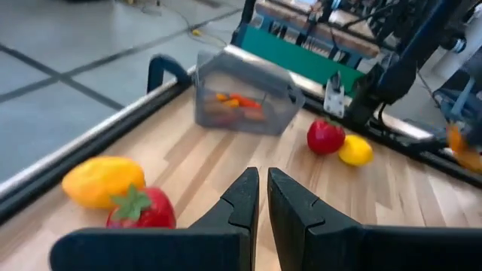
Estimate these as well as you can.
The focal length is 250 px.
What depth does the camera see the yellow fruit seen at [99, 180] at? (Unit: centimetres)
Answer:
24.7cm
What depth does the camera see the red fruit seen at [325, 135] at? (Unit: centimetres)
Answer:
43.8cm
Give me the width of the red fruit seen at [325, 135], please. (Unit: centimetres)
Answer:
6.5cm
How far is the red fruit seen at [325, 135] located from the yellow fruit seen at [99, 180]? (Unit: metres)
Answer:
0.355m
